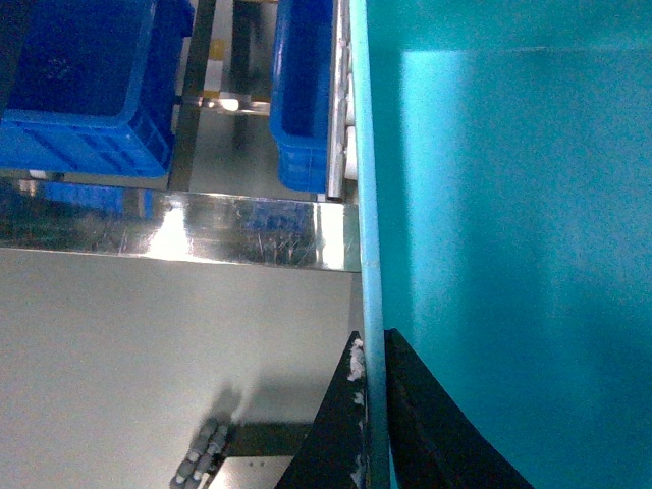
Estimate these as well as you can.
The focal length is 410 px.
pixel <320, 97> camera distance (cm): 63
pixel <316, 467> camera distance (cm): 6
pixel <37, 161> camera distance (cm): 56
pixel <181, 19> camera distance (cm): 61
pixel <591, 157> camera distance (cm): 19
pixel <630, 256> camera distance (cm): 19
camera depth of pixel <290, 175> (cm): 57
estimated 3D distance, pixel <181, 19> to pixel <630, 256> (cm): 66
